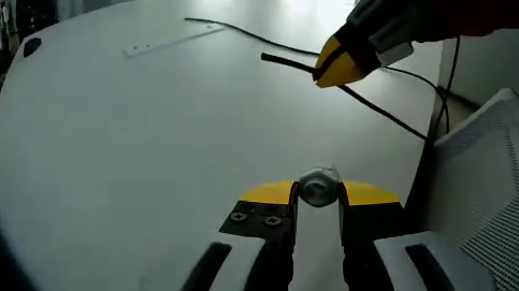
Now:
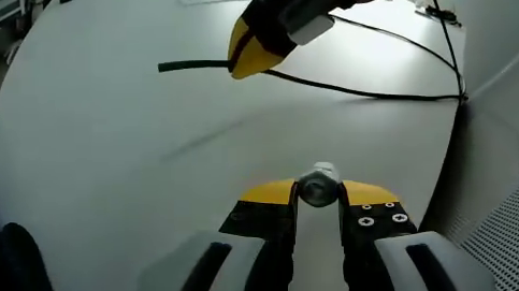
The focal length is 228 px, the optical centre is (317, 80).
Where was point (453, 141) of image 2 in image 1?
[414, 201]
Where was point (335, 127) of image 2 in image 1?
hidden
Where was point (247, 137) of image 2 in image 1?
[178, 241]
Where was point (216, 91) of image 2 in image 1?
[149, 186]
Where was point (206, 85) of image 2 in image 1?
[140, 178]
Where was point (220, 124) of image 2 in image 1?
[154, 225]
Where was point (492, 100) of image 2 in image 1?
[463, 148]
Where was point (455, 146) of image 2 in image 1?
[413, 209]
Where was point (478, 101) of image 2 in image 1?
[447, 147]
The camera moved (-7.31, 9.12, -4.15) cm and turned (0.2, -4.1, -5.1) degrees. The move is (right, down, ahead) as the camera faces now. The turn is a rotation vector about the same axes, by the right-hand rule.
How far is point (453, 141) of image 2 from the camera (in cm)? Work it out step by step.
Same point in image 1: (414, 201)
Lens distortion: too large to triangulate
Estimated depth ≈ 30.3 cm
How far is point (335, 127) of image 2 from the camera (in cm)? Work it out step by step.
Same point in image 1: hidden, so can't triangulate
Estimated depth ≈ 24.2 cm
